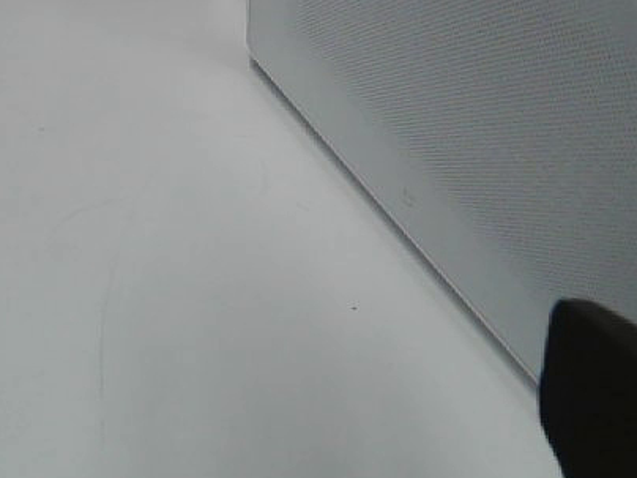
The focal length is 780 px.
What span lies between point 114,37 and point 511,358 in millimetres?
346

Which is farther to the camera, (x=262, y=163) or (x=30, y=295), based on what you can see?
(x=262, y=163)

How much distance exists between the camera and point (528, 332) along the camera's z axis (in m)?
0.385

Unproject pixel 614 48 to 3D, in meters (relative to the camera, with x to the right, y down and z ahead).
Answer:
(0.100, -0.065, 0.276)

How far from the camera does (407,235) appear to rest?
1.490ft

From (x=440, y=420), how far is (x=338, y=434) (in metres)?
0.051

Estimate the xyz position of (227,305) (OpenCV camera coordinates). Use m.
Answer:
(-0.049, 0.036, 0.416)

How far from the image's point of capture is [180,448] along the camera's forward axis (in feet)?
1.198

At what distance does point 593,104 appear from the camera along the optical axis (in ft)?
0.962

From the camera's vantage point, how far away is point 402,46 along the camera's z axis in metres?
0.377

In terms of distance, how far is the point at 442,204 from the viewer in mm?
401

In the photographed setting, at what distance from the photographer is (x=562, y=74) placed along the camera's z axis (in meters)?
0.301

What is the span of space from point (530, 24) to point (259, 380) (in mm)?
207

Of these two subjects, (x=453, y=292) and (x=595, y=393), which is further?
(x=453, y=292)

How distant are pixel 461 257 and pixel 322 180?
10.9 cm

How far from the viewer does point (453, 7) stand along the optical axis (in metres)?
0.337

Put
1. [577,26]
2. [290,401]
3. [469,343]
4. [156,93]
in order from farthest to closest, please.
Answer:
[156,93], [469,343], [290,401], [577,26]

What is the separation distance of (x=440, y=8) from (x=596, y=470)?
0.266 m

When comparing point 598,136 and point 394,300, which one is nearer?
point 598,136

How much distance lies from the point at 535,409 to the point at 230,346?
15.2 centimetres

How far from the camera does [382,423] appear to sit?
15.11 inches

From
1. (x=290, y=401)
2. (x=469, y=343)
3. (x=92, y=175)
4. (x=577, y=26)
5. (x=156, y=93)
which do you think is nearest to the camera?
(x=577, y=26)

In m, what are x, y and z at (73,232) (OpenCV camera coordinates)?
(-0.140, -0.003, 0.436)
